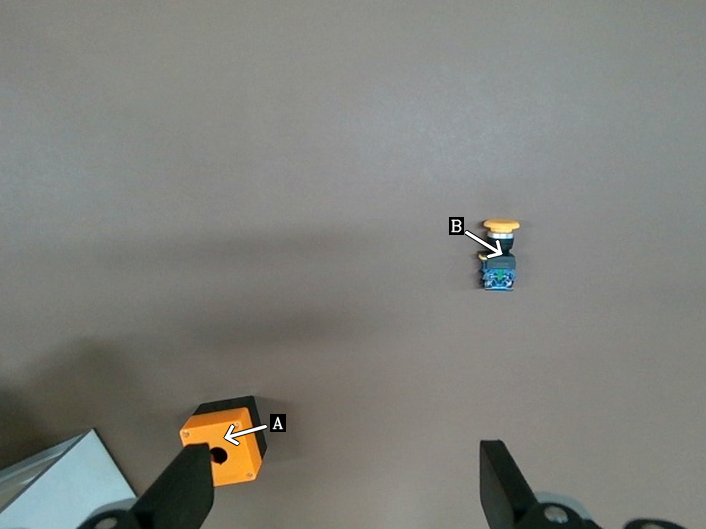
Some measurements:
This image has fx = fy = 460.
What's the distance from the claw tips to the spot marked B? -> 38.3 cm
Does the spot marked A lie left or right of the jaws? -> Left
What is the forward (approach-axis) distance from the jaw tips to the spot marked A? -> 33.3 cm
